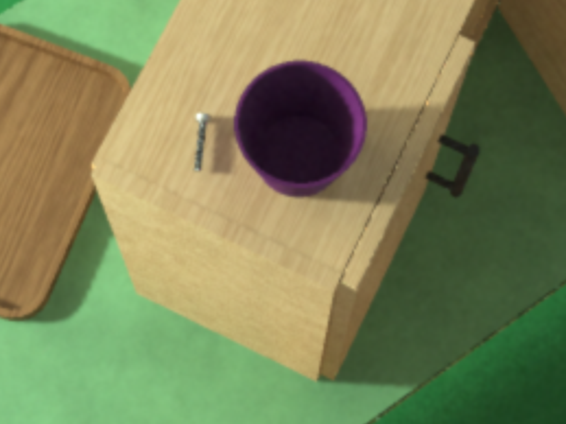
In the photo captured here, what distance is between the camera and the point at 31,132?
5.545 ft

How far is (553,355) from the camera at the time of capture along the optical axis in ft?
8.293

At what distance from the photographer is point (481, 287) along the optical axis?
1.659 meters

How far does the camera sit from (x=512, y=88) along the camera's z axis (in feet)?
5.606

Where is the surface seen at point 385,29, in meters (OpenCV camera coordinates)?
(0.076, -0.135, 1.253)

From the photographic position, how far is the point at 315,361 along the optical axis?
1.530m

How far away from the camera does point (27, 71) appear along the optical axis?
1.705m

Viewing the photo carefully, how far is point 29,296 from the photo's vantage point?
1.650m

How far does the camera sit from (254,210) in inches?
48.00

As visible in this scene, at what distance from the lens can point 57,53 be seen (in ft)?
5.551

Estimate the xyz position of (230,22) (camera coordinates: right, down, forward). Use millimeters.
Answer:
(-39, -140, 1254)
